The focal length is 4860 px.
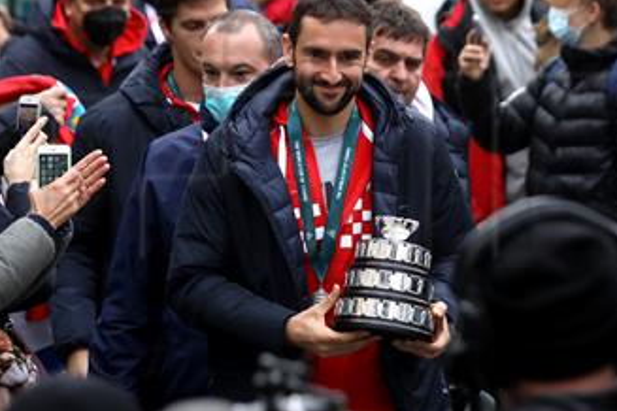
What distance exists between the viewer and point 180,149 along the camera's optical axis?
40.7 feet

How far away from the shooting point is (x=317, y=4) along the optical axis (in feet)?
38.9

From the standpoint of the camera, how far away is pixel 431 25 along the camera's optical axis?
21.0m

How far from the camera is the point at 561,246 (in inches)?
303

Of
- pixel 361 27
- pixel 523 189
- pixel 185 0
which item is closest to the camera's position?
pixel 361 27

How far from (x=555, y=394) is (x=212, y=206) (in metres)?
4.30

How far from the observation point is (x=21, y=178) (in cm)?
1308

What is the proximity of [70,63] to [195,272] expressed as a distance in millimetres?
4481

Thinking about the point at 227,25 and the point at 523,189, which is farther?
the point at 523,189

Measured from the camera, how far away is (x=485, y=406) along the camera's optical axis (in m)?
10.8

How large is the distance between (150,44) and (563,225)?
31.5ft

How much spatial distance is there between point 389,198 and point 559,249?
413 centimetres

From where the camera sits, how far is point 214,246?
11.9 metres

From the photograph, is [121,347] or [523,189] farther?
[523,189]

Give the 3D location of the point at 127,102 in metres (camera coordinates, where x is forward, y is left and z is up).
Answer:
(13.72, 0.51, 0.29)

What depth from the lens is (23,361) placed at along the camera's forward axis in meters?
12.5

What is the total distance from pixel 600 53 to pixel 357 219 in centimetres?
507

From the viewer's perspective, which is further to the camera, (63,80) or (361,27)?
(63,80)

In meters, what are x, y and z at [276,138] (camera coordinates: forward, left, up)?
(11.90, 0.08, 0.16)

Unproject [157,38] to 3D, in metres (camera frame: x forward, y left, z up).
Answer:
(17.54, 0.55, 0.60)

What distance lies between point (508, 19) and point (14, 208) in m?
5.57

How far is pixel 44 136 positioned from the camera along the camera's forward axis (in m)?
13.8

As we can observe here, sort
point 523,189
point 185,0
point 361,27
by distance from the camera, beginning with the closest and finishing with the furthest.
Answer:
point 361,27 → point 185,0 → point 523,189
